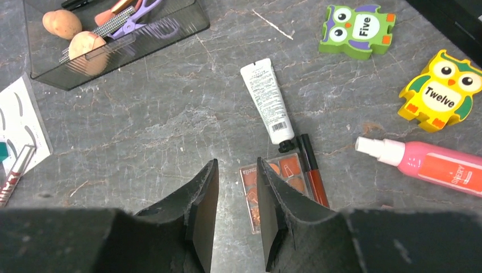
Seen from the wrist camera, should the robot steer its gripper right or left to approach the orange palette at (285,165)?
right
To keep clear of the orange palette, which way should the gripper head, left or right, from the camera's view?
left
